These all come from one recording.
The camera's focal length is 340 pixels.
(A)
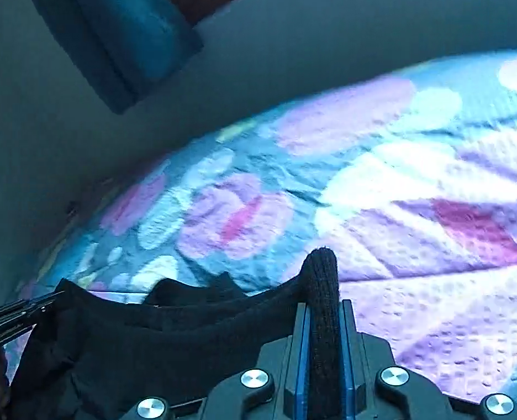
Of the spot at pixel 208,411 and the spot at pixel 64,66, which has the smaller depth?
The spot at pixel 208,411 is in front.
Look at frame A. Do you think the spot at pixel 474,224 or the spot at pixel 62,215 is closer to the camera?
The spot at pixel 474,224, I think.
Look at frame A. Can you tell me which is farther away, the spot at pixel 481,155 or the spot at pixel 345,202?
The spot at pixel 345,202 is further away.
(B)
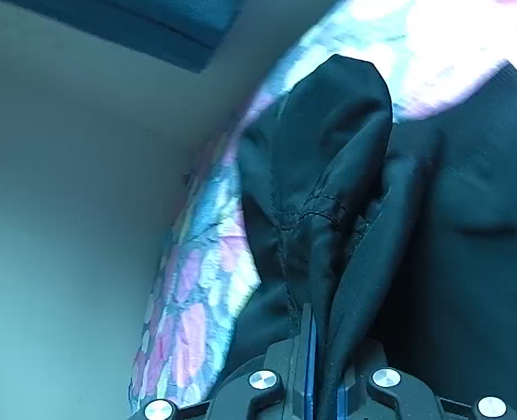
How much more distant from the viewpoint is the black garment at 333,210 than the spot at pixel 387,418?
Something like 2.6in.
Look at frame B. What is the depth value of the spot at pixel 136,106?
Somewhere near 47.2in.
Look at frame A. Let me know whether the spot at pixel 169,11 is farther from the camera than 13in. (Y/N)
Y.
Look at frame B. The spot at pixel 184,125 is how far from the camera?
49.4in.
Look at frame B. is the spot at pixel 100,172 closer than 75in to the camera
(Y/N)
Y.
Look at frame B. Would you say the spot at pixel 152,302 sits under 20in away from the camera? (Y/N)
N.
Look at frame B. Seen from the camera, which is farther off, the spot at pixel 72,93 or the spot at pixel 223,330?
The spot at pixel 72,93 is further away.
